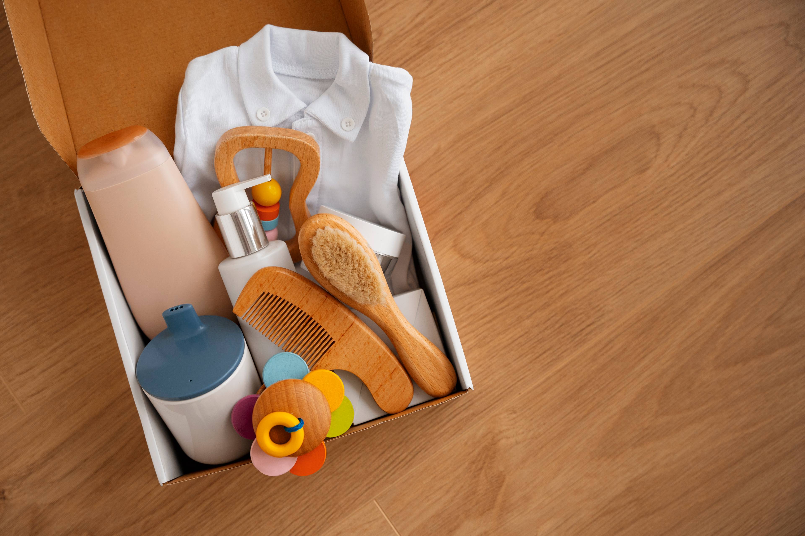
### Planning a pinch grasp on the wooden rattle toy near (293, 416): how wide is it in inches?
2.9 inches.

### Work out how far the white pump bottle near (246, 254) is from the camera's viewpoint. Report lengths in inches.
16.2 inches.

### Before I go further, how long is the wooden comb in inches?
5.6 inches.

### Measure how far the wooden comb near (323, 333) and the wooden rattle toy near (293, 416) are from each other. Report lengths in inches.
2.9 inches.

### The length of the wooden baby hairbrush near (371, 296) is what in inches?
6.0 inches.

### Could a parallel gripper set to 7 inches close around the peach shampoo bottle near (152, 227)?
Yes.

